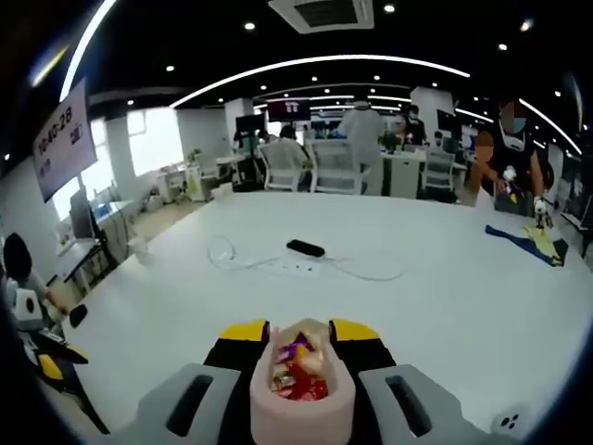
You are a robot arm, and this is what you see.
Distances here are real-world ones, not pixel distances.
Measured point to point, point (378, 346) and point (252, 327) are sixty-three millimetres apart.
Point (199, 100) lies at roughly four thousand four hundred ninety-nine millimetres from the camera.
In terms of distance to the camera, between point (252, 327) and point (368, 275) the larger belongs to point (368, 275).
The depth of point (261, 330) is ninety millimetres.
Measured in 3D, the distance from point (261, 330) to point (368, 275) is three hundred ninety-eight millimetres.
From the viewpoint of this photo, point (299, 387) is two hundred seven millimetres away.
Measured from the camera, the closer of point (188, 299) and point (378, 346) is point (378, 346).
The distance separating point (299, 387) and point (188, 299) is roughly three hundred thirty-four millimetres.
